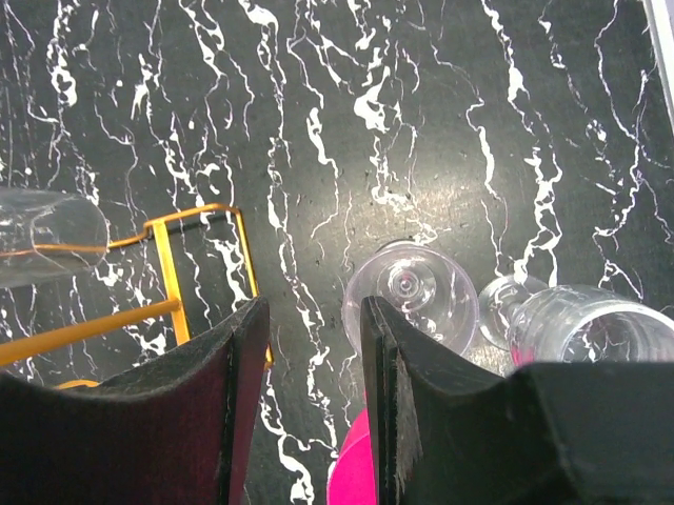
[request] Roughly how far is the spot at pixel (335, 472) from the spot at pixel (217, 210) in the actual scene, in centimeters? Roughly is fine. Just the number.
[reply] 27
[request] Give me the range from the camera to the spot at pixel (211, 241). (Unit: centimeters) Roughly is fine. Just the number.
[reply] 40
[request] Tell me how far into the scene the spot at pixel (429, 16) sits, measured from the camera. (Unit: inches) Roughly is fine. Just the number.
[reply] 14
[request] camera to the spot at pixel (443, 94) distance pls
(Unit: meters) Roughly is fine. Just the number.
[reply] 0.36
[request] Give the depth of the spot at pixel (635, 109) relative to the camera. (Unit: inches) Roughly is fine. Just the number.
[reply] 13
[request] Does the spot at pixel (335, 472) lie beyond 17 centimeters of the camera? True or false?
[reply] true
